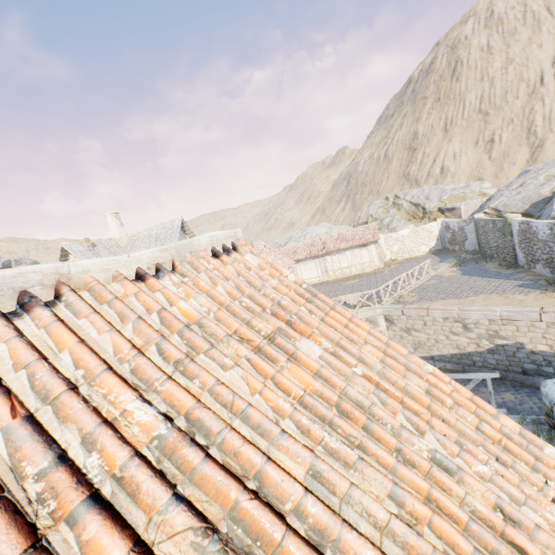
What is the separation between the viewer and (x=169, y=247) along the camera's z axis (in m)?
2.61

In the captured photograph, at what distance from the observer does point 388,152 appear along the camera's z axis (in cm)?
7005

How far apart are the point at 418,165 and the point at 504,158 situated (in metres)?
15.4

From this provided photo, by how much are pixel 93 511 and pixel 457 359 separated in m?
17.9

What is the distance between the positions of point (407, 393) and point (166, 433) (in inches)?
78.2

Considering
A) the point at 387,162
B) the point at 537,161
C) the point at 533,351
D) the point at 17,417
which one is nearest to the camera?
the point at 17,417

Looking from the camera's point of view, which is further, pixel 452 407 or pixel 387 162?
pixel 387 162

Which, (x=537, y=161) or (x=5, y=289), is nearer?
(x=5, y=289)

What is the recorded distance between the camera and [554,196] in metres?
19.0

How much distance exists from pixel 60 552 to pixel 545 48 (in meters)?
80.5

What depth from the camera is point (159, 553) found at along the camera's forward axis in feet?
3.43

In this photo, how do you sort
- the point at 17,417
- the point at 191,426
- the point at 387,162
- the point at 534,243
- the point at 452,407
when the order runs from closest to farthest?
the point at 17,417 → the point at 191,426 → the point at 452,407 → the point at 534,243 → the point at 387,162

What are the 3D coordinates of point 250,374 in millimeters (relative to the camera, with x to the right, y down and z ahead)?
(-171, 597, 1834)

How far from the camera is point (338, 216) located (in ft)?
246

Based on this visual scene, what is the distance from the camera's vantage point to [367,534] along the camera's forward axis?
142 cm

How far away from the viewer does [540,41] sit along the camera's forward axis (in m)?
53.3

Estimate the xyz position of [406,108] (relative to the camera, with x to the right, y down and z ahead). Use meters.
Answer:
(33.27, -43.69, 76.72)

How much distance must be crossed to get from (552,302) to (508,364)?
332 cm

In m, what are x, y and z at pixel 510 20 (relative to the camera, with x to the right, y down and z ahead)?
(46.80, -51.75, 59.97)

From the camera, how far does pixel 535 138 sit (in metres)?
42.4

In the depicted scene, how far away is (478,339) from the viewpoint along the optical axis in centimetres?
1443

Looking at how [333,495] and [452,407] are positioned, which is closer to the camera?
[333,495]

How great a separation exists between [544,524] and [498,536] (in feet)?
1.70
